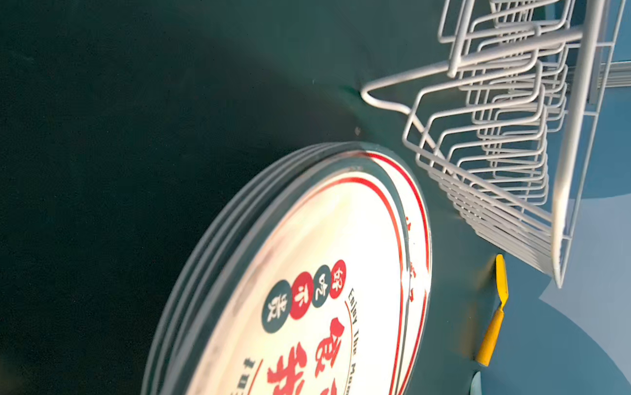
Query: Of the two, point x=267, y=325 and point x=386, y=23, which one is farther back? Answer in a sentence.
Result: Point x=386, y=23 is more distant.
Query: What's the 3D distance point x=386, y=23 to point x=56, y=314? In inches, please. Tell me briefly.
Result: approx 8.2 inches
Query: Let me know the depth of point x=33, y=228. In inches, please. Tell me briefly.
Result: Estimated at 3.8 inches.
